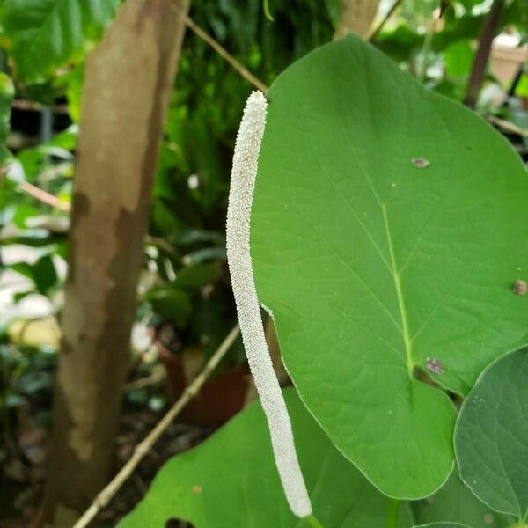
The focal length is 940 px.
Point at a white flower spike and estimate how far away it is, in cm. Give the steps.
Position in the image: (252, 303)
Endpoints: (248, 99), (297, 514)
Size in the image = √((297 - 248)² + (514 - 99)²) = 418 px
True size ≈ 12.3 cm
Depth = focal length · true size / size in the image = 940 · 12.3 / 418 = 27.7 cm
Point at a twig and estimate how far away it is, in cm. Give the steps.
Position in the image: (226, 55)
Endpoints: (185, 18), (266, 91)
Size in the image = √((266 - 185)² + (91 - 18)²) = 109 px
True size ≈ 5.3 cm
Depth = focal length · true size / size in the image = 940 · 5.3 / 109 = 45.7 cm
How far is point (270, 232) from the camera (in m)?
0.343
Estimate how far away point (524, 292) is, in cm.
35.1
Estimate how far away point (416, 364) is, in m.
0.355
